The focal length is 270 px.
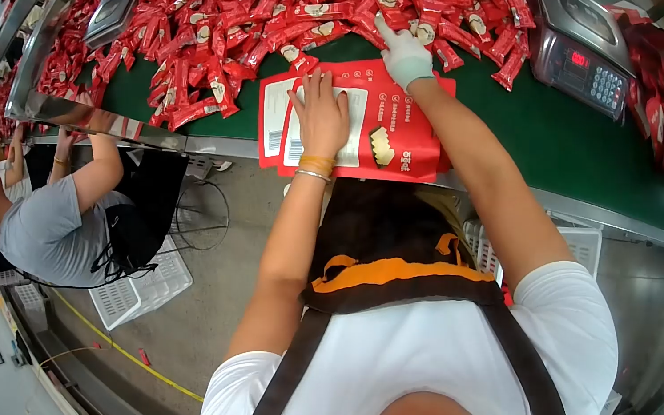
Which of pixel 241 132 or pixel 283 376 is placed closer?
pixel 283 376

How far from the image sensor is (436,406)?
15.1 centimetres

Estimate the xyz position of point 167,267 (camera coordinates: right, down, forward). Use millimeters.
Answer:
(-872, 319, 1232)

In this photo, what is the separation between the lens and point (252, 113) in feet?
1.789

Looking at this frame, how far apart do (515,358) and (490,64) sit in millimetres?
556

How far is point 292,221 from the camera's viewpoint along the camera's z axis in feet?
1.333

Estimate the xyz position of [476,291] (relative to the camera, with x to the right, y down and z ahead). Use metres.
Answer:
(0.143, 0.083, 0.234)

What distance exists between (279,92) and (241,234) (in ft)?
2.745

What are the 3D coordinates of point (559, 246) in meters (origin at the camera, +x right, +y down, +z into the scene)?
(0.247, 0.042, 0.217)

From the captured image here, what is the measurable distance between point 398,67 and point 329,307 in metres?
0.395

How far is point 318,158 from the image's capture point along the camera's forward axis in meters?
0.421

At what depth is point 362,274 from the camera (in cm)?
31.1

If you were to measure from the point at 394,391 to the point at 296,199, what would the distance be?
30.2cm

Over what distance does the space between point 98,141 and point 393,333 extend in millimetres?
790

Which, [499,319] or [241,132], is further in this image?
[241,132]

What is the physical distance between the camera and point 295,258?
1.319 feet

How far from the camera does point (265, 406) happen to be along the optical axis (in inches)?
7.45

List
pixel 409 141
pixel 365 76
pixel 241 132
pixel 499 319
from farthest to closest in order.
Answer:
pixel 241 132, pixel 365 76, pixel 409 141, pixel 499 319

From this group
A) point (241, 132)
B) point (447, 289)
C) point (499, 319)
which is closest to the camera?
point (499, 319)

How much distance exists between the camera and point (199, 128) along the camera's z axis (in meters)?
0.560

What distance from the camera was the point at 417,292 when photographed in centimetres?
24.7

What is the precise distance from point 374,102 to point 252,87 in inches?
10.74

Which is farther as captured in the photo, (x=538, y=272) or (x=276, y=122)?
(x=276, y=122)
